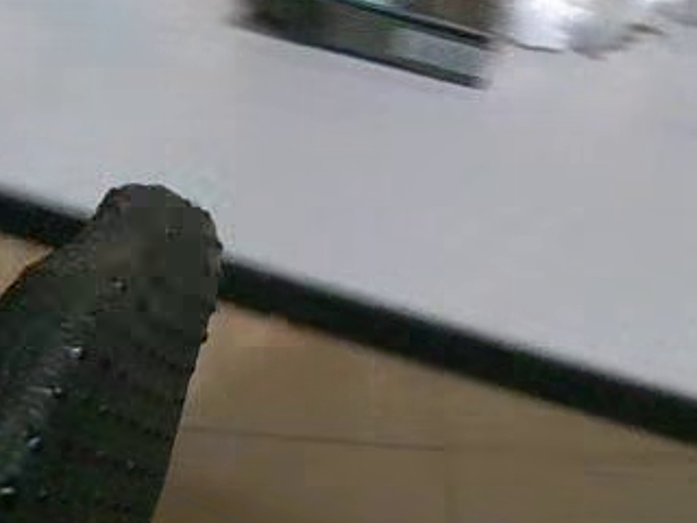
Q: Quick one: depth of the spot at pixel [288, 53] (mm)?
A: 290 millimetres
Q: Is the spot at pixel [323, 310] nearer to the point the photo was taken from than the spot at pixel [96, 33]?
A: Yes
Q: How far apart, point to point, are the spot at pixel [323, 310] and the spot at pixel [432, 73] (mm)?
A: 119 millimetres
